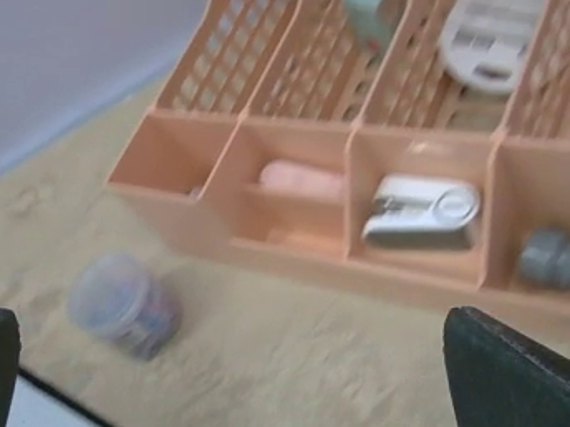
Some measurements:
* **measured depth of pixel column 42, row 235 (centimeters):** 61
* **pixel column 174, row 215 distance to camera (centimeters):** 46
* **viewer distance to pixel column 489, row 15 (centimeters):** 49
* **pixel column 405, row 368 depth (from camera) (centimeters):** 41
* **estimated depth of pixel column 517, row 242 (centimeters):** 39
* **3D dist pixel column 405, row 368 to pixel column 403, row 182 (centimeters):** 11
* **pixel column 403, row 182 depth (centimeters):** 42
